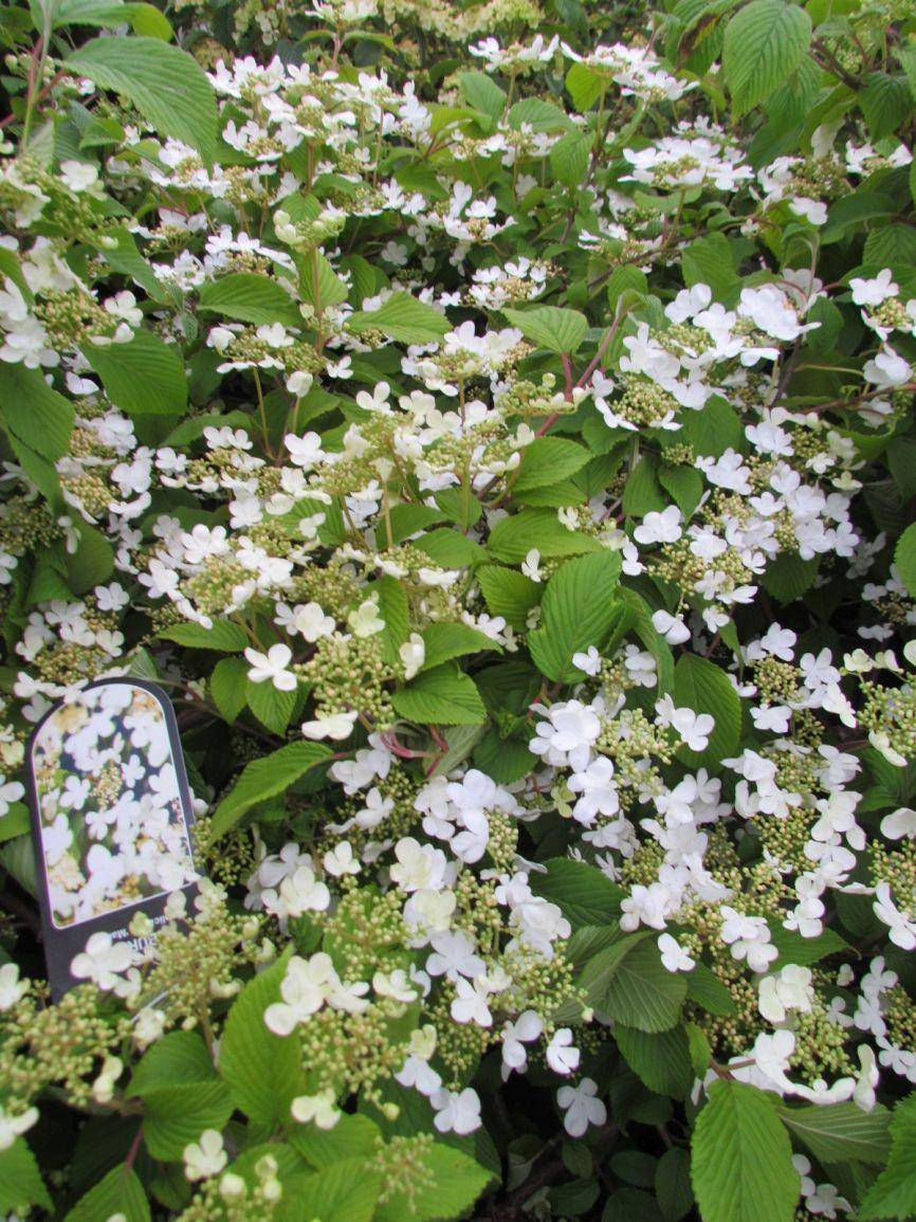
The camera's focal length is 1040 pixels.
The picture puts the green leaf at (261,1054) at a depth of 37.6 centimetres.
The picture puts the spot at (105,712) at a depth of 46.8 centimetres.
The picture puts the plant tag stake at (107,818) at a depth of 44.9 centimetres.
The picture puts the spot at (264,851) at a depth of 48.6 centimetres.
